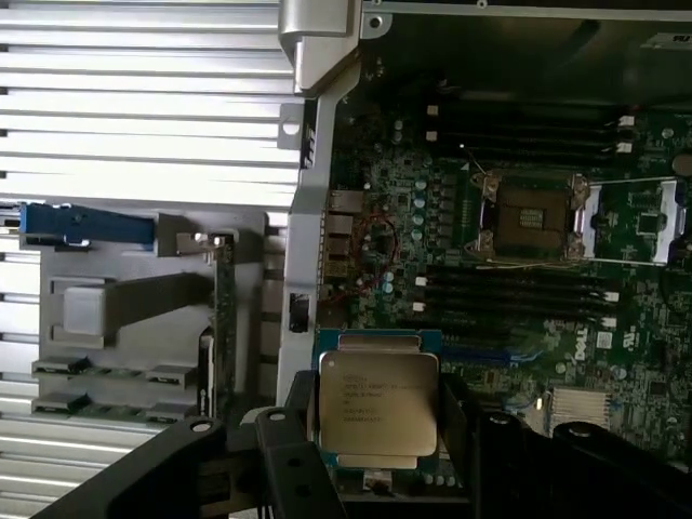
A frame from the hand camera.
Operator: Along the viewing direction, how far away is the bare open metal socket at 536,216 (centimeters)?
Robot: about 34.7cm
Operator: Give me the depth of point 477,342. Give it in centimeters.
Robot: about 36.0cm
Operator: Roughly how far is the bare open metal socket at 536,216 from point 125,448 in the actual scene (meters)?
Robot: about 0.427m
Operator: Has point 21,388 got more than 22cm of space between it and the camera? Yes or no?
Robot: yes
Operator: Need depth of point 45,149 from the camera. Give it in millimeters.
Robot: about 404mm
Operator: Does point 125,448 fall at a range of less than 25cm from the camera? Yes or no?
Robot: no
